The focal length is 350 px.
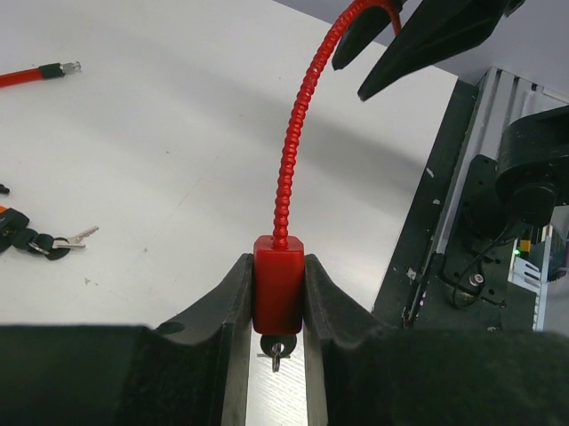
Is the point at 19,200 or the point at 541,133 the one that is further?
the point at 19,200

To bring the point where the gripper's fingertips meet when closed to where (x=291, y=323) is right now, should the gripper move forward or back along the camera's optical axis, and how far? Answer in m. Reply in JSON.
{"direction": "back", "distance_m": 0.028}

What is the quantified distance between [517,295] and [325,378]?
0.396 m

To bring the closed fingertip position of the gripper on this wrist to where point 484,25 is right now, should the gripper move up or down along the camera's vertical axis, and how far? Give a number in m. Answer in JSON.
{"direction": "up", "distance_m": 0.124}

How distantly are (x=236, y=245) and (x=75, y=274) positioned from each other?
16.2 centimetres

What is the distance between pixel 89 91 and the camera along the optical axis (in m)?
0.453

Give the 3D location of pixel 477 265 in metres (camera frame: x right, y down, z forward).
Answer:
(0.210, 0.053, 0.377)

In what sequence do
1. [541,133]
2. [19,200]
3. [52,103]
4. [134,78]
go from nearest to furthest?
[541,133]
[19,200]
[52,103]
[134,78]

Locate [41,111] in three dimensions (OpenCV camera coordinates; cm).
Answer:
(-30.9, -13.4, 43.0)

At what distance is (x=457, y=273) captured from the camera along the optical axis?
1.231ft

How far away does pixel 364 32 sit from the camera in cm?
20.5

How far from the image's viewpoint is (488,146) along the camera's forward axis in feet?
1.582

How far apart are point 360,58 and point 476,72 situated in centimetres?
21.9

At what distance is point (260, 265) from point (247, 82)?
1.404 ft

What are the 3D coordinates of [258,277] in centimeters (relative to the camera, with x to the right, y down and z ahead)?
(-1.0, 2.1, 12.0)

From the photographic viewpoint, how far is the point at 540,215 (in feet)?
1.031

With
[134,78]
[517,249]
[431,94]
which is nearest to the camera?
[517,249]

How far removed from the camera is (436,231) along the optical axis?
424mm

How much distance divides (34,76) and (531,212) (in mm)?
599

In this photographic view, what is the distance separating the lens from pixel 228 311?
86 millimetres

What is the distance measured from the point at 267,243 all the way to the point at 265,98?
39.5 cm

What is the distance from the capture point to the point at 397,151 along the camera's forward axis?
460mm

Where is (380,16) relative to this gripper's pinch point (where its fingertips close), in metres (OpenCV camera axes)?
(0.058, -0.137, 0.051)

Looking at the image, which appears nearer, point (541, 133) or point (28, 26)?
point (541, 133)

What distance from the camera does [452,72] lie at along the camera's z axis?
60.9 centimetres

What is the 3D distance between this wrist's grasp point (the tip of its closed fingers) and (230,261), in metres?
0.222
